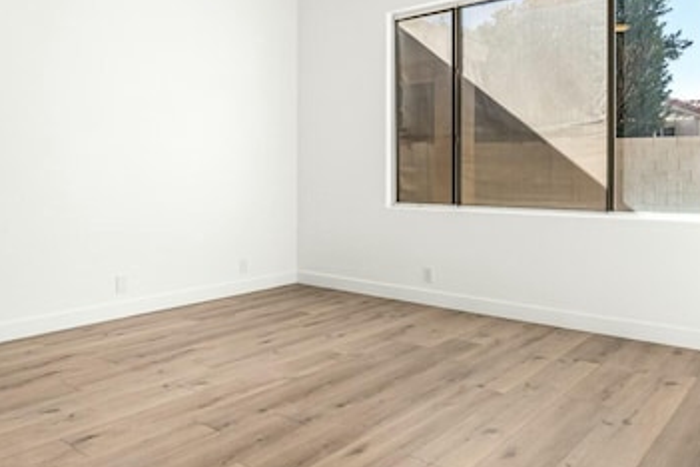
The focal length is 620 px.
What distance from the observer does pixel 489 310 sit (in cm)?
484

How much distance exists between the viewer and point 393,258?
5.44 m

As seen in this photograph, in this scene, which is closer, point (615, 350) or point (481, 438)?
point (481, 438)

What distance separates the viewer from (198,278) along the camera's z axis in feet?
17.3

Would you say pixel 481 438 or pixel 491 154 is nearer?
pixel 481 438

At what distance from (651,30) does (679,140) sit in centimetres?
78

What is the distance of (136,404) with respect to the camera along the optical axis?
3125 millimetres

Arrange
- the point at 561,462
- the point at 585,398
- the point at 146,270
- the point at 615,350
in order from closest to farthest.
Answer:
the point at 561,462 → the point at 585,398 → the point at 615,350 → the point at 146,270

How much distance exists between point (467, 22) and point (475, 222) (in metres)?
1.67

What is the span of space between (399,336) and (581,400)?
1.43 meters

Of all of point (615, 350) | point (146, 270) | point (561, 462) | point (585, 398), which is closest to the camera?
point (561, 462)

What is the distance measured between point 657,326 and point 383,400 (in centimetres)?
206

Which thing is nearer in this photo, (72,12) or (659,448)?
(659,448)

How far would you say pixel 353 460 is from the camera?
8.34ft

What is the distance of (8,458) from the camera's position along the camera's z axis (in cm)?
256

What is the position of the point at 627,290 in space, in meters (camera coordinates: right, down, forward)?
(1.87, 0.37, 4.18)

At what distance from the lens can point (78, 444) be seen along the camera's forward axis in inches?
106

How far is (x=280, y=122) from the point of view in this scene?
584 centimetres

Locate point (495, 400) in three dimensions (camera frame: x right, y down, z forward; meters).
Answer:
(0.73, 0.82, 3.15)

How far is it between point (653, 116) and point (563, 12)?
1.03m

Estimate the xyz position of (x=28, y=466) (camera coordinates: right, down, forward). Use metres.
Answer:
(-1.23, 0.88, 2.50)

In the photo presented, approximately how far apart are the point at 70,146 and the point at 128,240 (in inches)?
32.6

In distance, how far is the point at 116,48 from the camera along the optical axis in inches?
179
